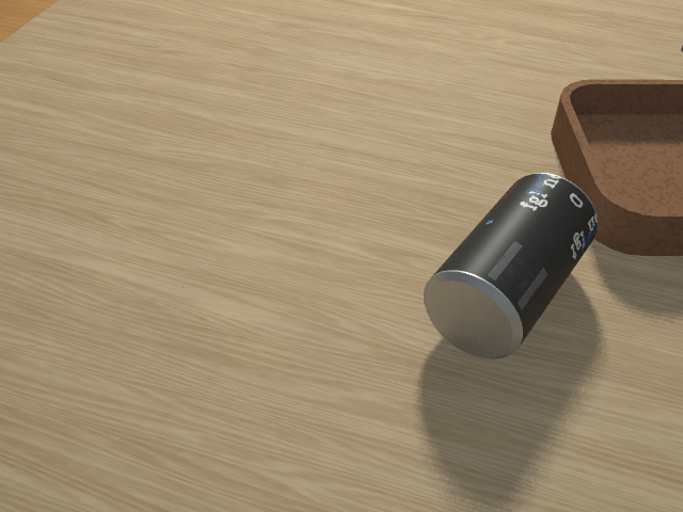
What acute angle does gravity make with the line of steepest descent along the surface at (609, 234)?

~0°

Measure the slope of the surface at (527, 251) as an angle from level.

~21°

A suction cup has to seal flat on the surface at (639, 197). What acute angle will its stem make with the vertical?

~0°

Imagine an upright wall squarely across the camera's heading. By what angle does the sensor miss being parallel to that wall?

~45°

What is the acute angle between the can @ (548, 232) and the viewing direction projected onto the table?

~35°

